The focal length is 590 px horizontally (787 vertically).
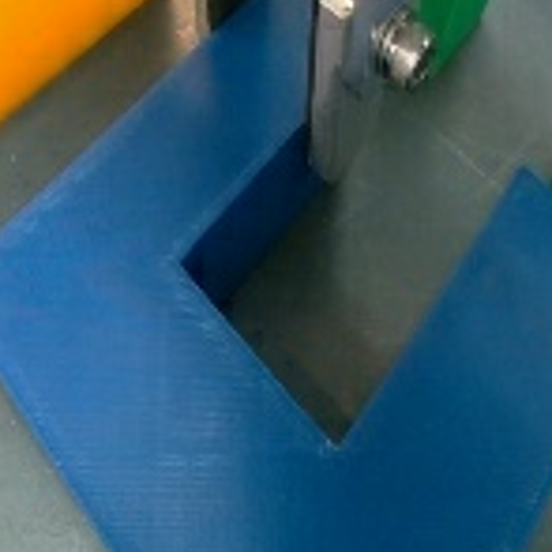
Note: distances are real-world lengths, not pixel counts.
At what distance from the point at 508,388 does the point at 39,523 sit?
10.0cm

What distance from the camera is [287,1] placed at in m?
0.157

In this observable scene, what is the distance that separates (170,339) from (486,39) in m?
0.130

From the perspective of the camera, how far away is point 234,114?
142mm

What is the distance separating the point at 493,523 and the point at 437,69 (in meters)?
0.106

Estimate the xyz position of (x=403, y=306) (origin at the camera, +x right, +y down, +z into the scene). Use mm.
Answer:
(32, 5, 151)

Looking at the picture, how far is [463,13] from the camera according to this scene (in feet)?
0.557

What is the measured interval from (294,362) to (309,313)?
0.034 ft

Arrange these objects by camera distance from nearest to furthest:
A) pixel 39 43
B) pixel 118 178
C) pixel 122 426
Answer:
pixel 122 426 < pixel 118 178 < pixel 39 43

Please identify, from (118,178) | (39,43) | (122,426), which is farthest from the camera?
(39,43)

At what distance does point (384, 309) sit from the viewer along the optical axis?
0.150 metres

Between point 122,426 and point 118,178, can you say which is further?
point 118,178

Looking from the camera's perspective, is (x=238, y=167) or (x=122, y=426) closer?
(x=122, y=426)

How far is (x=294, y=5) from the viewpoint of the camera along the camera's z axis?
0.157m

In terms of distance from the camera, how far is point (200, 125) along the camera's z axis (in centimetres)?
14.0

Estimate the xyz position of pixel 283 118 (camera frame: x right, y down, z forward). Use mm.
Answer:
(2, -29, 142)

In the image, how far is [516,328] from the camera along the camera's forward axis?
0.126 m

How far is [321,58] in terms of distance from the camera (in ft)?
0.417

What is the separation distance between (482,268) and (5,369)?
101 millimetres

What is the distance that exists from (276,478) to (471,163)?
0.096 m

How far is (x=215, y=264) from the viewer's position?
0.466 feet

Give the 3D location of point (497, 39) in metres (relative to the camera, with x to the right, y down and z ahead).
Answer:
(0.071, -0.057, 0.187)
